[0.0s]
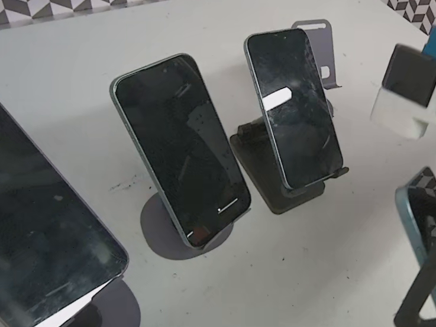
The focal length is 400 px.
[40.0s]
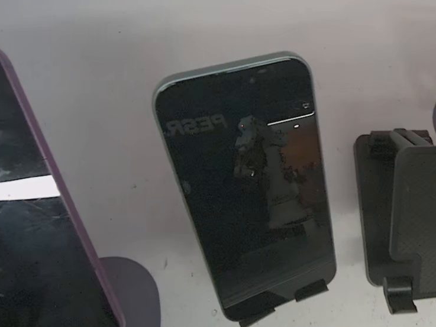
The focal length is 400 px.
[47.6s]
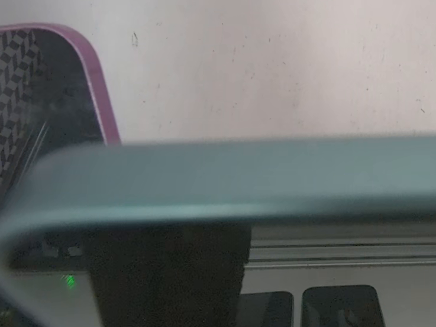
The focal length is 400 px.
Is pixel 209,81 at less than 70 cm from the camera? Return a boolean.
True
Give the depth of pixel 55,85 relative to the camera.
13.9 cm
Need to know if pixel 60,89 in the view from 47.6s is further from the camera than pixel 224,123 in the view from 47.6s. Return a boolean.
False
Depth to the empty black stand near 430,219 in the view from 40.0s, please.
21.5 cm
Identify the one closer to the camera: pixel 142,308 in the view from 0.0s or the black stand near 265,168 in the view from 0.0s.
Pixel 142,308 in the view from 0.0s
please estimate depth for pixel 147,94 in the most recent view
28.6 cm
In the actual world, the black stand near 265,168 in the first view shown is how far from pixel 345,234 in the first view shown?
11.6 cm
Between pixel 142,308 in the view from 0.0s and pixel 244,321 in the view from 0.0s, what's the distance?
8.5 cm
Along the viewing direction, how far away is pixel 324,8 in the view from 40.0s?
37.5 cm
